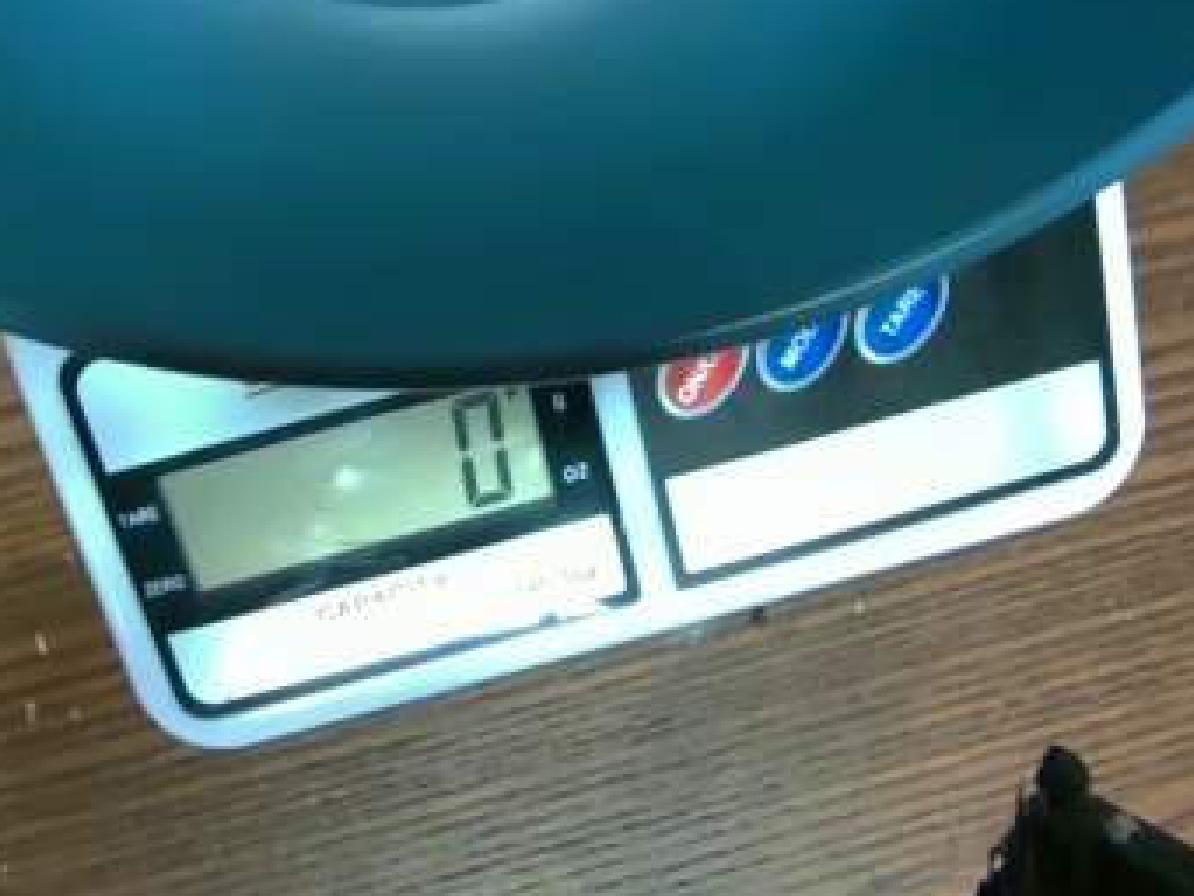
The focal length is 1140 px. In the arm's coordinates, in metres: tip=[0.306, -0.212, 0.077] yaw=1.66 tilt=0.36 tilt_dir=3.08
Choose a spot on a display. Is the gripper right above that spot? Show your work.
Display: at (379, 491)
Spot straight below the gripper: (452, 628)
Gap right in the picture ≈ -0.010 m
Gap up in the picture ≈ 0.020 m
Picture right, in the arm's axes = (cos(yaw), sin(yaw)) = (cos(1.66), sin(1.66)) = (-0.089, 0.996)
Picture up, in the arm's axes = (-sin(yaw), cos(yaw)) = (-0.996, -0.089)
Move = gap right * picture right + gap up * picture up = -0.010 * (-0.089, 0.996) + 0.020 * (-0.996, -0.089) = (-0.019, -0.012) m
Target = tip + move = (0.306, -0.212) + (-0.019, -0.012) = (0.287, -0.224) m
Distance to move = sqrt((-0.019)^2 + (-0.012)^2) = 0.022 m
Lined up (within 0.02 m)? 0.022 >= 0.02, so no
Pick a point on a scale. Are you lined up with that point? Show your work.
Scale: at (873, 474)
Spot straight below the gripper: (452, 628)
Gap right in the picture ≈ 0.060 m
Gap up in the picture ≈ 0.023 m
Picture right, in the arm's axes = (cos(yaw), sin(yaw)) = (cos(1.66), sin(1.66)) = (-0.089, 0.996)
Picture up, in the arm's axes = (-sin(yaw), cos(yaw)) = (-0.996, -0.089)
Move = gap right * picture right + gap up * picture up = 0.060 * (-0.089, 0.996) + 0.023 * (-0.996, -0.089) = (-0.028, 0.058) m
Target = tip + move = (0.306, -0.212) + (-0.028, 0.058) = (0.278, -0.154) m
Distance to move = sqrt((-0.028)^2 + 0.058^2) = 0.064 m
Lined up (within 0.02 m)? 0.064 >= 0.02, so no
